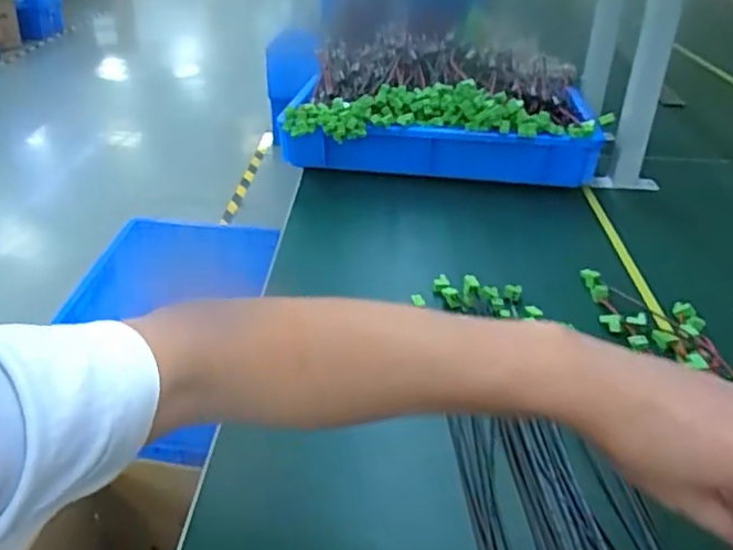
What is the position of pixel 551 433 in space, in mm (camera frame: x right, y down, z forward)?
(138, 119, 535)

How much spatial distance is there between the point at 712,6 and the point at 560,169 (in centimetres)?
68.5

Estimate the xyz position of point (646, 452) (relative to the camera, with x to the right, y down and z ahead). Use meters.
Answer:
(0.142, 0.090, 0.370)

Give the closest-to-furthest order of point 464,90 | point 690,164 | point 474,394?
point 474,394
point 464,90
point 690,164

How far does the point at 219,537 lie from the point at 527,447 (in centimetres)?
23.6

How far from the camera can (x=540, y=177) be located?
921 mm

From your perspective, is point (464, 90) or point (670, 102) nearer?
point (464, 90)

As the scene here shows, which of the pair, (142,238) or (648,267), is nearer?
(648,267)

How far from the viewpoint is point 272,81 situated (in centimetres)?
260.1

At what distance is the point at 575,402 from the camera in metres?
0.370

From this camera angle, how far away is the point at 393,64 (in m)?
0.978

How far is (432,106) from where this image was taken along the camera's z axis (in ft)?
2.919

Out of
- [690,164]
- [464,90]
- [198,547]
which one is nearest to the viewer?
[198,547]

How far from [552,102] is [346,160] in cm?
32.8

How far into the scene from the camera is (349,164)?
0.928 metres

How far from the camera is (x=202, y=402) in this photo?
361 mm

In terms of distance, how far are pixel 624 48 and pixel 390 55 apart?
0.358m

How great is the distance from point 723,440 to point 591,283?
1.229 feet

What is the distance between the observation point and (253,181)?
2709 millimetres

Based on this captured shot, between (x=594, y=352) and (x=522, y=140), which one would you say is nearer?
(x=594, y=352)

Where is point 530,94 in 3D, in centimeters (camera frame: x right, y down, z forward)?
(23.5, -26.8, 96.1)

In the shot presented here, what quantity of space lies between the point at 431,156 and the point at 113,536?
0.785 metres

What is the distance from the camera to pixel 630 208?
949 mm
